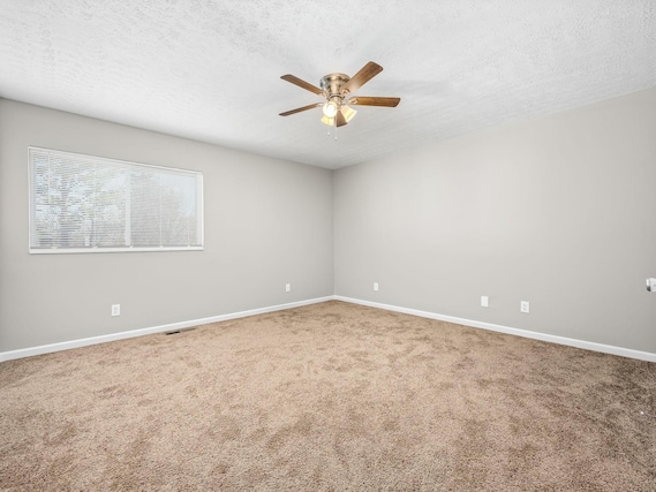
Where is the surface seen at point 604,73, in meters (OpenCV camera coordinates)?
(2.19, -1.37, 2.65)

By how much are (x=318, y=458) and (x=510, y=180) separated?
11.6 feet

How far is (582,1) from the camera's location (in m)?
1.87

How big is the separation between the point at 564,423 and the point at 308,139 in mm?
3699

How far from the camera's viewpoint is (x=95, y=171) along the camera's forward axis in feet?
10.9

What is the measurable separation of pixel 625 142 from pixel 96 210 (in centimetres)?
526

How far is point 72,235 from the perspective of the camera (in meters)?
3.18

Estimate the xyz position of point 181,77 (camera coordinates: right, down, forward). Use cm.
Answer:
(-119, -136, 254)

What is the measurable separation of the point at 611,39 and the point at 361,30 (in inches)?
65.7

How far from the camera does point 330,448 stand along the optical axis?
1691 millimetres

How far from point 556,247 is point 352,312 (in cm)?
264

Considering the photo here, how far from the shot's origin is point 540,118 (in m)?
3.55

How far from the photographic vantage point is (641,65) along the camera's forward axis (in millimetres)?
2544

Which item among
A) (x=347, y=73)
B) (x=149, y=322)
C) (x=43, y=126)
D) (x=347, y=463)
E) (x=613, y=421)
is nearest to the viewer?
(x=347, y=463)

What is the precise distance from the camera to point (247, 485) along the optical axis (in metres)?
1.42

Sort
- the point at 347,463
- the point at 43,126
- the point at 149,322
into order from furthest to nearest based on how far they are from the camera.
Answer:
the point at 149,322 → the point at 43,126 → the point at 347,463

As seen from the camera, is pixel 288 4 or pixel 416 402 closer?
pixel 288 4

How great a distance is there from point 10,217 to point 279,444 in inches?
127

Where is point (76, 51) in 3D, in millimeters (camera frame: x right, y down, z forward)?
(-1754, -1357, 2154)

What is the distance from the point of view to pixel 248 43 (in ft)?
6.97

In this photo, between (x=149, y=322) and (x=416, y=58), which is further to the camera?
(x=149, y=322)

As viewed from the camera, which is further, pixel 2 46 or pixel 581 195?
pixel 581 195

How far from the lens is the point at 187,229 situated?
13.3 feet
